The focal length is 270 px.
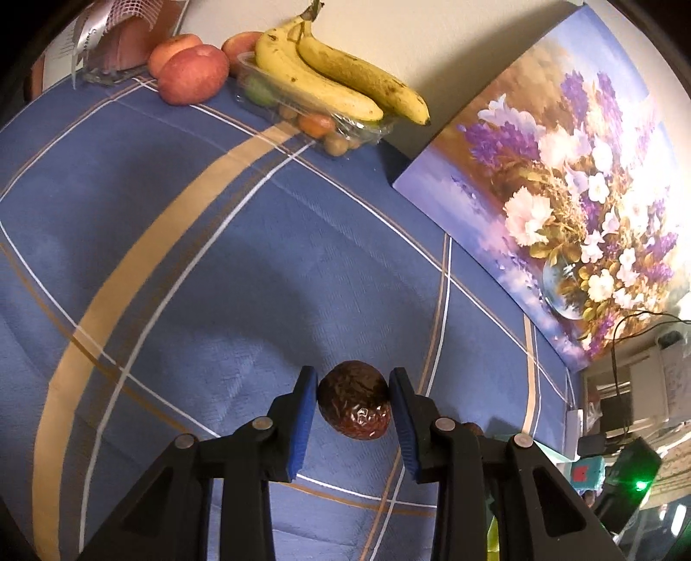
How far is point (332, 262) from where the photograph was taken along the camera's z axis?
0.665 feet

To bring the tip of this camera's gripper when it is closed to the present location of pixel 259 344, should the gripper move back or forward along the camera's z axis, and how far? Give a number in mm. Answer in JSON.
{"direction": "forward", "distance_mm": 25}

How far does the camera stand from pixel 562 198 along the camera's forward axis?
0.228m

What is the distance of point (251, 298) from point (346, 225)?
0.353 ft

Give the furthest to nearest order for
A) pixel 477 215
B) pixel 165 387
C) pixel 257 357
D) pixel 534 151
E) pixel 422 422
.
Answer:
pixel 477 215
pixel 534 151
pixel 257 357
pixel 165 387
pixel 422 422

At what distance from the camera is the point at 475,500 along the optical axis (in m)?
0.042

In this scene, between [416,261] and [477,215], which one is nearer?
[416,261]

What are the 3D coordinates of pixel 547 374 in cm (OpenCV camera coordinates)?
(35.0, 12.5, 35.7)

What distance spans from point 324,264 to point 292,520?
7.20 inches

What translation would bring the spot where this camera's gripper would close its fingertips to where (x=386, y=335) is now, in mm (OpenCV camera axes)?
(30, -10, 75)

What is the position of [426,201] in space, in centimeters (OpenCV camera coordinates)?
(9.2, -12.1, 28.8)

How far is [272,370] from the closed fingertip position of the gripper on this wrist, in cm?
5.2

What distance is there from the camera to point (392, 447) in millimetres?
176

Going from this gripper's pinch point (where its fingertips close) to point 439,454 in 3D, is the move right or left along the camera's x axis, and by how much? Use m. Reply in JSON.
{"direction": "right", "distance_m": 0.026}

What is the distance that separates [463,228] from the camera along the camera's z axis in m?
0.300

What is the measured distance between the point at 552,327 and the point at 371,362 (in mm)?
392

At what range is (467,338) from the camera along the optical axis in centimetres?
25.6

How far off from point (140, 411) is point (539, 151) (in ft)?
1.356

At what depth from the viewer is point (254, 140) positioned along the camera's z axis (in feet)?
0.679

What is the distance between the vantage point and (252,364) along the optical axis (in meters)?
0.149

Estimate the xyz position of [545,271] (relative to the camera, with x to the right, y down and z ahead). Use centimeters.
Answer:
(28.4, -4.7, 30.4)

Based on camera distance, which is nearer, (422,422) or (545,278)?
(422,422)

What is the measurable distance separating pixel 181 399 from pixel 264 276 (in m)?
0.096

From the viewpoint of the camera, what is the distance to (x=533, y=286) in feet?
1.077

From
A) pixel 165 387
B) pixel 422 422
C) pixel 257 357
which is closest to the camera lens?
pixel 422 422

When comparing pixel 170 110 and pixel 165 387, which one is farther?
pixel 170 110

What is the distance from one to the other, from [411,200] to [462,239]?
0.084 metres
